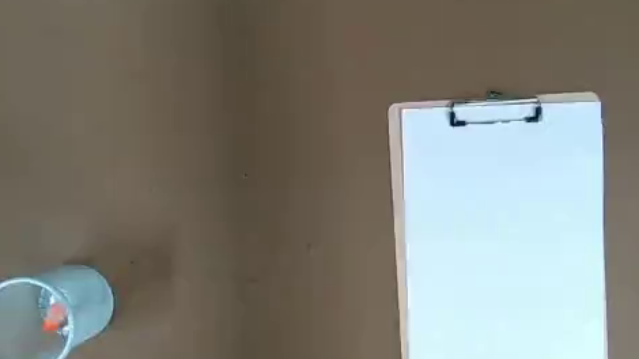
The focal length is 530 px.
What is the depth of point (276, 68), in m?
0.560
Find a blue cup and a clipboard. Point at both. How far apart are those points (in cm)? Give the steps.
Blue cup: pixel (36, 320), depth ≈ 53.3 cm
Clipboard: pixel (501, 245), depth ≈ 56.5 cm
Difference across the image ≈ 48.9 cm
Depth difference = 56.5 - 53.3 = 3.2 cm
Total distance = sqrt(difference across the image^2 + depth difference^2) = sqrt(48.9^2 + 3.2^2) = 49.0 cm
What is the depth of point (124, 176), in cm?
56.4
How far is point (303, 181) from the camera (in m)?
0.564
